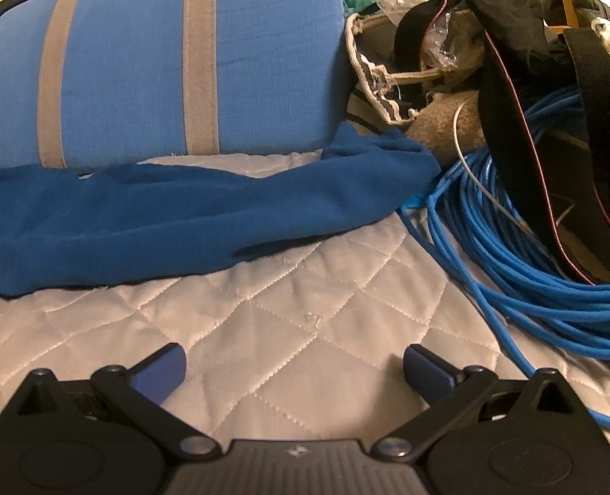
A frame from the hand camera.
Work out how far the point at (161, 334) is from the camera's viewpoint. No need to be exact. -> ~6 inches
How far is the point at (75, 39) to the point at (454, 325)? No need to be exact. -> ~20 inches
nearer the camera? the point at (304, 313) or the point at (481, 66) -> The point at (304, 313)
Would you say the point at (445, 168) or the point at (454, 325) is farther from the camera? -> The point at (445, 168)
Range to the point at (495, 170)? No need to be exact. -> ~10 inches
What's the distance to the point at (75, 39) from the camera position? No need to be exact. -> ~12 inches
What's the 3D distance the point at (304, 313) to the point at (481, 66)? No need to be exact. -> ~14 inches
